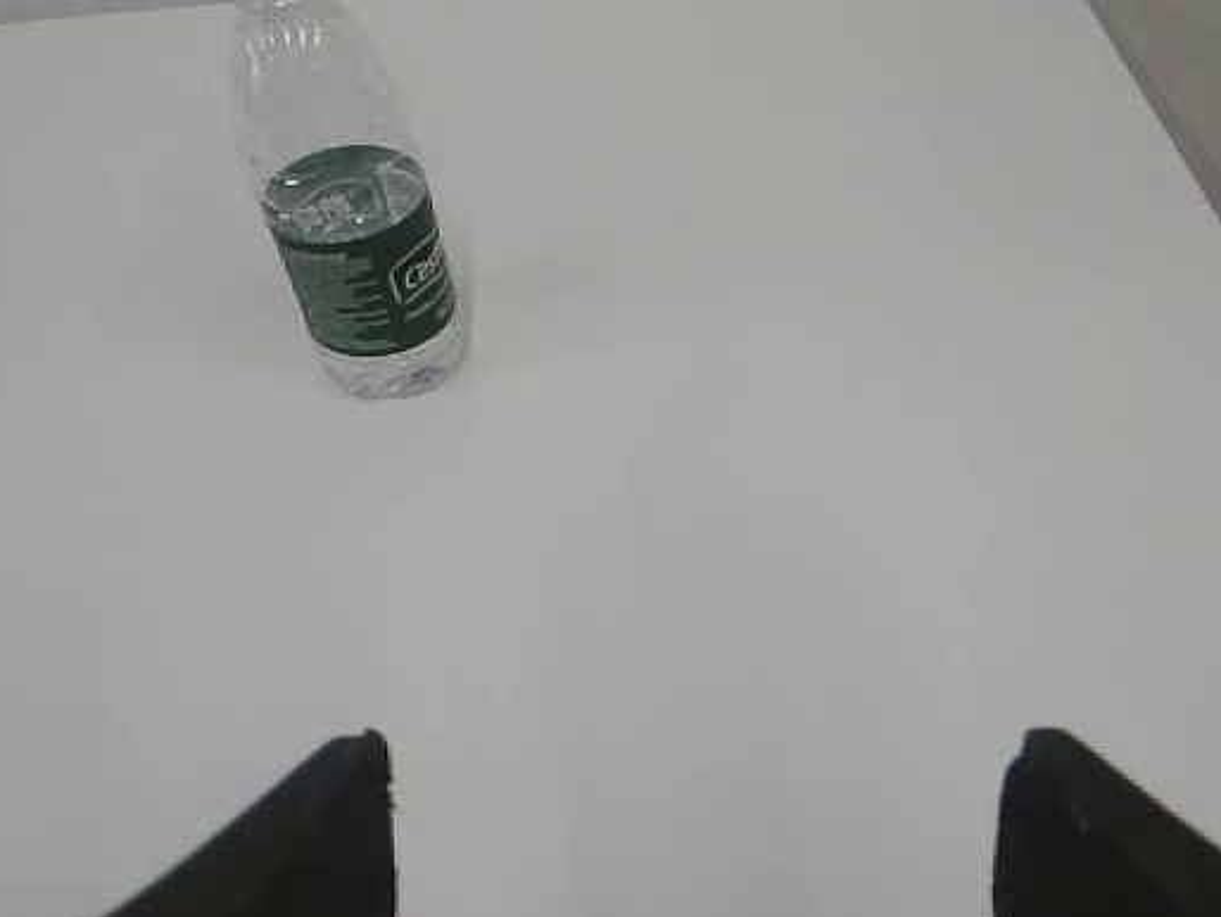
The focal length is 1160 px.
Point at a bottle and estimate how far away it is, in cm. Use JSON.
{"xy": [324, 141], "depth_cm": 39.0}
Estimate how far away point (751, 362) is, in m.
0.478
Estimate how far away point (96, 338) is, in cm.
49.1
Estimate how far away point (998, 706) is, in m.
0.375
